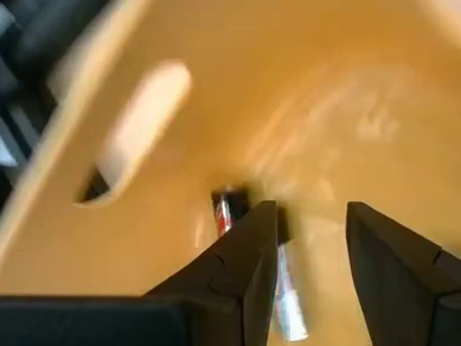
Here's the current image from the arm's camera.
Scanning the photo from its right edge to its left, does the centre come after or before the yellow bin at (332,100)?
=> After.
Is the claim 'the yellow bin at (332,100) is not on the right side of the photo' correct?
=> No.
